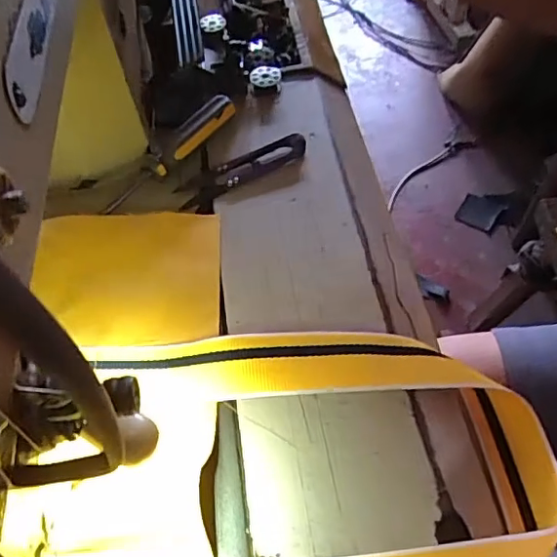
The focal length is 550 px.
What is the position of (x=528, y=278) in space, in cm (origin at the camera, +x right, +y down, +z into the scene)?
(36.7, 0.0, 85.0)

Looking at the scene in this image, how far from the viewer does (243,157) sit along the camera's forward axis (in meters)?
0.40

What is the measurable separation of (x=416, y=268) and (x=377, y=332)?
3.280ft

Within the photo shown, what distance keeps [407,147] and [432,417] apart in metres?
1.46

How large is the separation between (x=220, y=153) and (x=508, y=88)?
138.3 centimetres

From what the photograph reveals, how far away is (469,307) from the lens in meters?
1.19

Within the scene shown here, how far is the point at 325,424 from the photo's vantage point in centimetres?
28.5

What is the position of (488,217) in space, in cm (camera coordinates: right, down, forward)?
(49.9, -14.9, 137.1)

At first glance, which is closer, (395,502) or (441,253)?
(395,502)

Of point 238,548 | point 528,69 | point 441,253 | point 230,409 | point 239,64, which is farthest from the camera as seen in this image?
point 528,69

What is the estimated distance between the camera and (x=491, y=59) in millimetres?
1561

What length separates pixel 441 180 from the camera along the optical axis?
1452 millimetres

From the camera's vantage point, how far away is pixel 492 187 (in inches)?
56.08

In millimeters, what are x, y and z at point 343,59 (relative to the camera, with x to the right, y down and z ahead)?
(200, -694, 1765)

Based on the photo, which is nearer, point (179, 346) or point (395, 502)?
point (395, 502)

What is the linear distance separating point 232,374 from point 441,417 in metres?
0.11

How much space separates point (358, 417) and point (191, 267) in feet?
0.45

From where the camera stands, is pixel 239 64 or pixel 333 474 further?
pixel 239 64

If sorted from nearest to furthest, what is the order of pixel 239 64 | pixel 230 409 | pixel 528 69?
1. pixel 230 409
2. pixel 239 64
3. pixel 528 69

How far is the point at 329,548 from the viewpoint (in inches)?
9.96

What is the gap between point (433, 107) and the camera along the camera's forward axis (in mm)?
1685

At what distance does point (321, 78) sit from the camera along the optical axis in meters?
0.46

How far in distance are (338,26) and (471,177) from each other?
0.81 m
